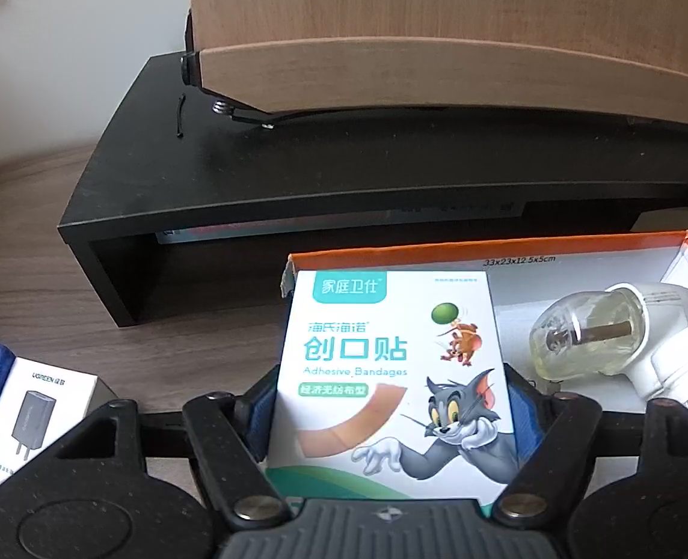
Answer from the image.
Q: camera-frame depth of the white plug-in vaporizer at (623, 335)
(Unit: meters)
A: 0.170
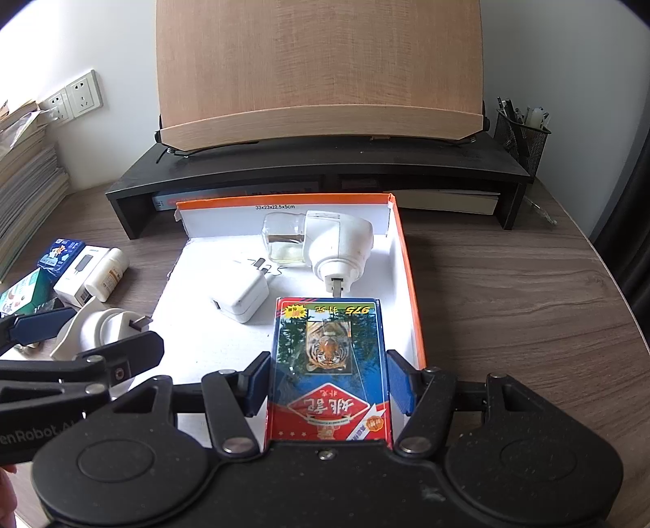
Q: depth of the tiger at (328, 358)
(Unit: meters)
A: 0.133
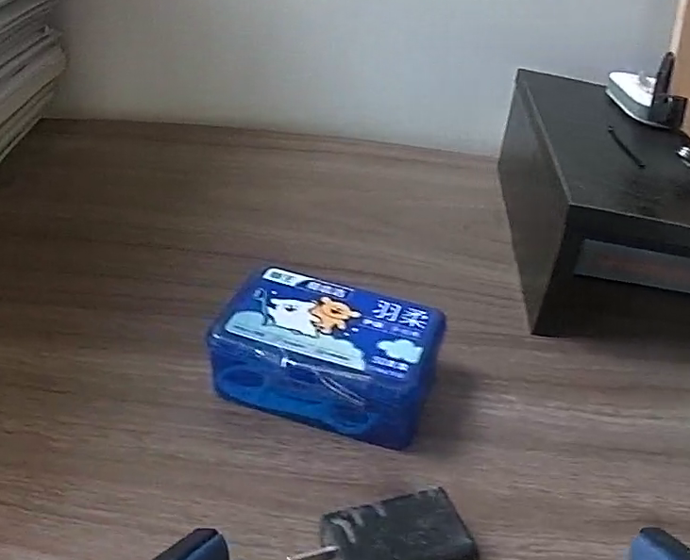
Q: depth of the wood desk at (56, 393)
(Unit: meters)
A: 0.283
